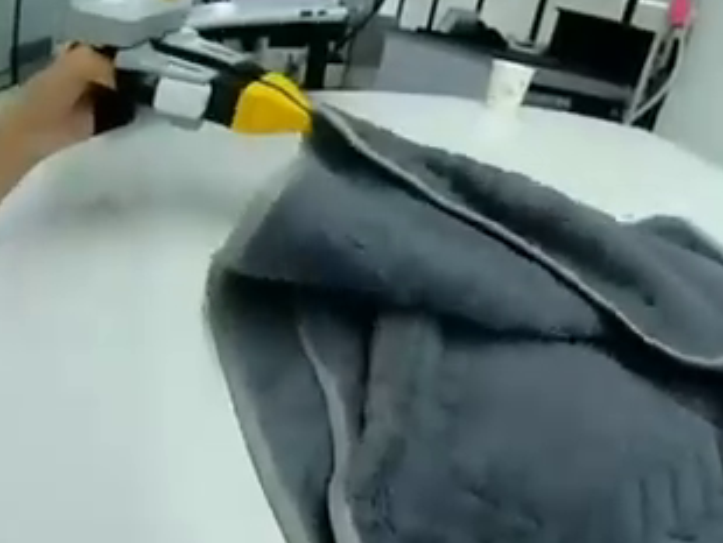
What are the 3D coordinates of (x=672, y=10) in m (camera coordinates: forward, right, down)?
(1.995, 1.501, -1.499)

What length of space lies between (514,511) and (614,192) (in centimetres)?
45.4

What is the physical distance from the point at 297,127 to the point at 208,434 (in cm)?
18.8

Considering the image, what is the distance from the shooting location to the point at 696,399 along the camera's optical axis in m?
0.185

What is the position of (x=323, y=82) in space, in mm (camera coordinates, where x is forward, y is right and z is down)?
(793, -79, -317)

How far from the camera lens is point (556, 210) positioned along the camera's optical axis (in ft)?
0.843

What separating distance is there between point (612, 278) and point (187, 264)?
0.781 ft

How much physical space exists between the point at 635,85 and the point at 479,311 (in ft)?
9.377

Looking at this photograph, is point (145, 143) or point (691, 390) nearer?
point (691, 390)

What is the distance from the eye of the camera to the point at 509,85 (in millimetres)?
758

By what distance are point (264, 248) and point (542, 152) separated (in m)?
0.464

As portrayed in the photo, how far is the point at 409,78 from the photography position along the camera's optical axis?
8.675 ft

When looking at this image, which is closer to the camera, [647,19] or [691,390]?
[691,390]

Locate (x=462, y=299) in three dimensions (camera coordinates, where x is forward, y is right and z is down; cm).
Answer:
(21.9, 4.6, 1.3)

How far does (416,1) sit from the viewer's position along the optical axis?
229.14 inches

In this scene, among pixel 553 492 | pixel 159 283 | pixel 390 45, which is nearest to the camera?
pixel 553 492

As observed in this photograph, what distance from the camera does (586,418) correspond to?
0.176 m

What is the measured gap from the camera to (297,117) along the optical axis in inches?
11.45

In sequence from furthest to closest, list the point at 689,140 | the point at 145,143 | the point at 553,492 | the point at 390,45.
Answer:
1. the point at 390,45
2. the point at 689,140
3. the point at 145,143
4. the point at 553,492

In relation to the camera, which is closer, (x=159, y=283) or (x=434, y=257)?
(x=434, y=257)

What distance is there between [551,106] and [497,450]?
102.22 inches

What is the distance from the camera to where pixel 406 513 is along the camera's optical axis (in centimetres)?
13.3

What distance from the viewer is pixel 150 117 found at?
22.73 inches
